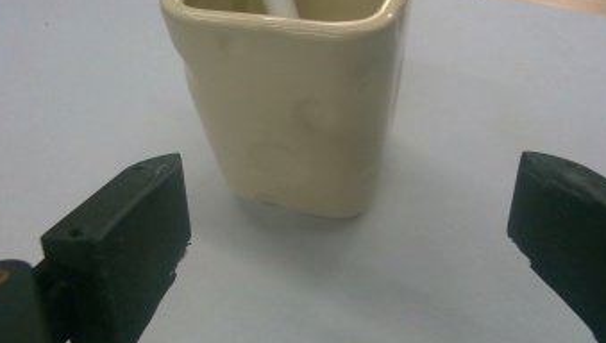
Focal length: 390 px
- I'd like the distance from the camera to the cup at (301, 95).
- roughly 13.3 centimetres
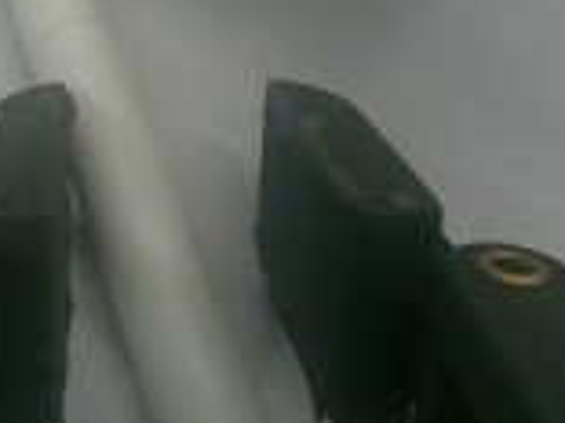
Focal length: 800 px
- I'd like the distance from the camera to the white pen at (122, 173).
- roughly 9.1 centimetres
